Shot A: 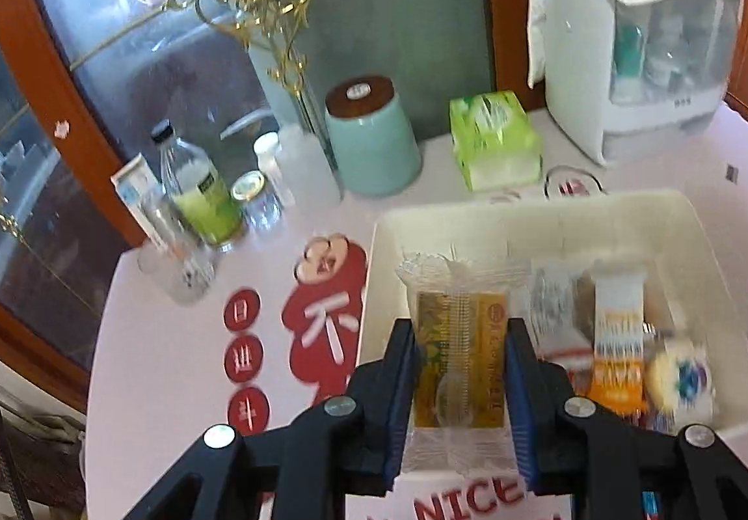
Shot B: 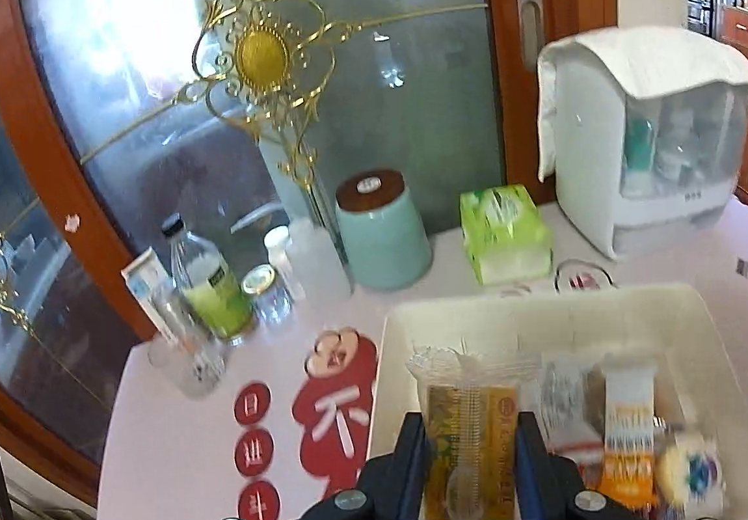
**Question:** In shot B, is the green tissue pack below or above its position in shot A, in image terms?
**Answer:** below

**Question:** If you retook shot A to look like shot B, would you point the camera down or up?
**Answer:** up

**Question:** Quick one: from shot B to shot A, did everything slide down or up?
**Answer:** up

